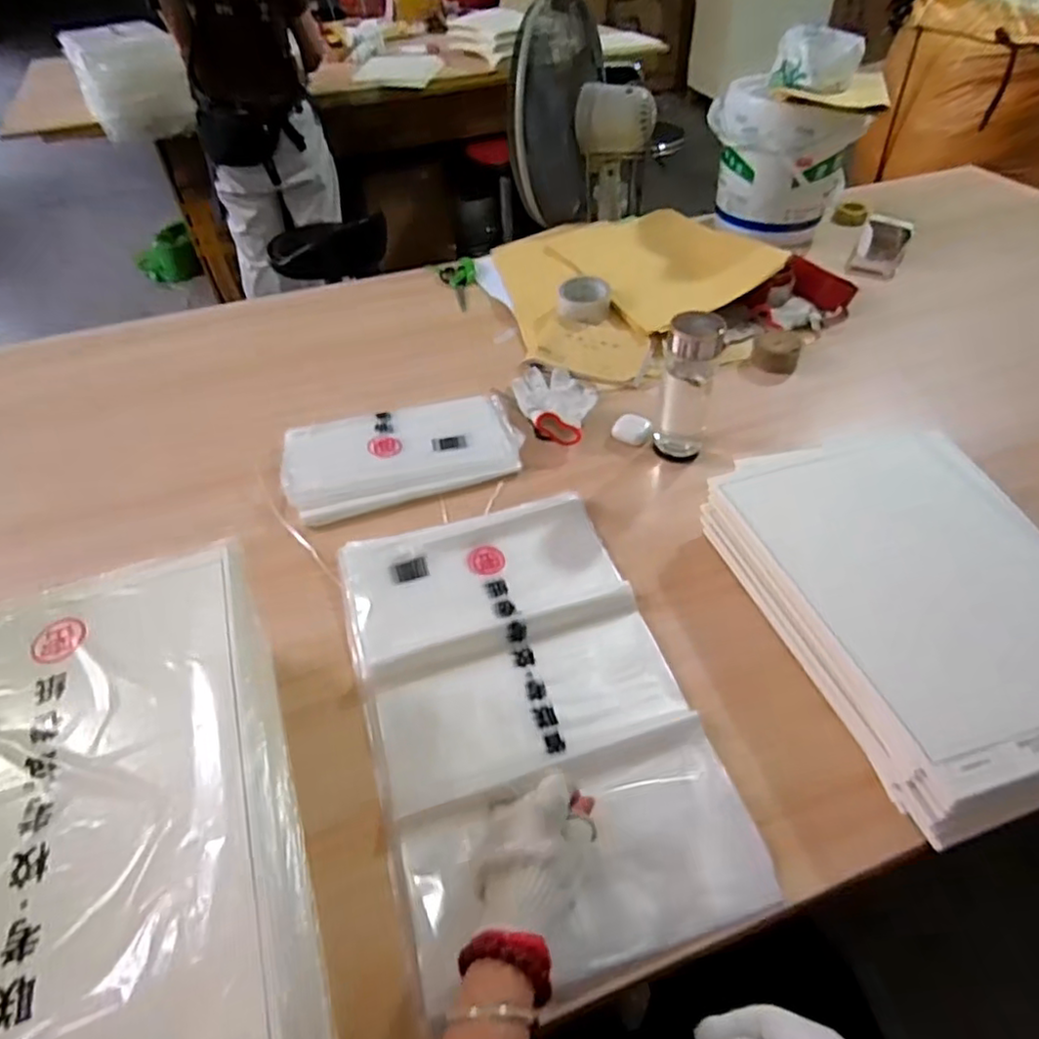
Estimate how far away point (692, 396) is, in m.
0.800
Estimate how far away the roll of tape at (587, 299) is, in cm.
113.5
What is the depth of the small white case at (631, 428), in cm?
92.2
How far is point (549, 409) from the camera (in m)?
0.930
